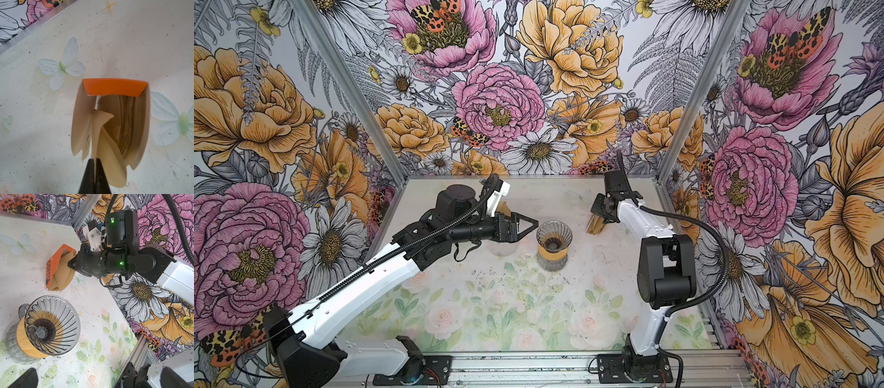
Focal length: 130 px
**what is distance of the orange box at pixel (x=54, y=266) to the camera
(in centimeters)**
approximately 43.3 cm

**How far is it from the fingertips to the coffee filter at pixel (x=63, y=278) (centimeters)?**
approximately 40.8 cm

**Which way should I jog the tool to line it up with the orange box at pixel (x=54, y=266), left or right?**
left

